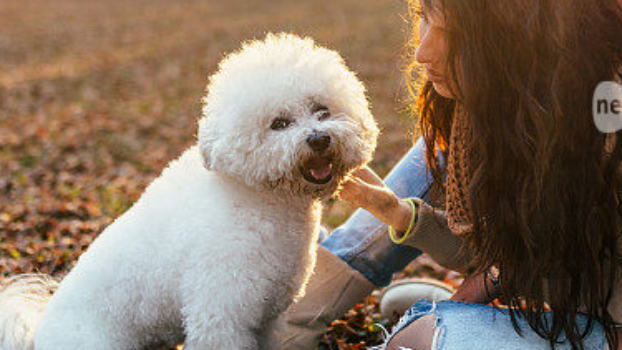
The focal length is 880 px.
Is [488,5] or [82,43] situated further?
[82,43]

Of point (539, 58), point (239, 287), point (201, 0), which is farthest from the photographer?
point (201, 0)

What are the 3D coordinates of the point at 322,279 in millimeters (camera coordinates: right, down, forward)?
(48, 439, 3776)

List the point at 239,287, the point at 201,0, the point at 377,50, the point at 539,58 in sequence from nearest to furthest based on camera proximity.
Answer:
the point at 539,58 < the point at 239,287 < the point at 377,50 < the point at 201,0

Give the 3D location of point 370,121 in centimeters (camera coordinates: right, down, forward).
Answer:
(22, -20, 321)

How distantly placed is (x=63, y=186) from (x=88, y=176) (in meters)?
0.35

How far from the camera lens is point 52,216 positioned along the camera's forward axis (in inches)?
237

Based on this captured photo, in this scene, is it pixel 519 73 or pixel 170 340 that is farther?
pixel 170 340

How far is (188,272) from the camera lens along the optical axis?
3.14 m

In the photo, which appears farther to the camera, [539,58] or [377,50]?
[377,50]

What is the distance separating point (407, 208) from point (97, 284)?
1.22 meters

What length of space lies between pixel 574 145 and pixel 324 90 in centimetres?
88

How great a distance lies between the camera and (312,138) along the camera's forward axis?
2.90 metres

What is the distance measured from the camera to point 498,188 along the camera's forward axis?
280 centimetres

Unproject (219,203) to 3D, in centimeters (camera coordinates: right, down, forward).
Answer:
(-33, 10, 315)

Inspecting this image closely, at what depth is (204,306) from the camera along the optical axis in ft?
10.2

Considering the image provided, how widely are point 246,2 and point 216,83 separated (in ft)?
44.4

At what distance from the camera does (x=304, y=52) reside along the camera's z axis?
3120 mm

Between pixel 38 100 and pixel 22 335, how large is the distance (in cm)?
695

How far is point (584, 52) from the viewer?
2.59 meters

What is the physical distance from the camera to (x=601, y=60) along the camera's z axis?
2607 mm

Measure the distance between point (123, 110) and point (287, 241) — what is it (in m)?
6.71

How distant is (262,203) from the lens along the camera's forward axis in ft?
10.3
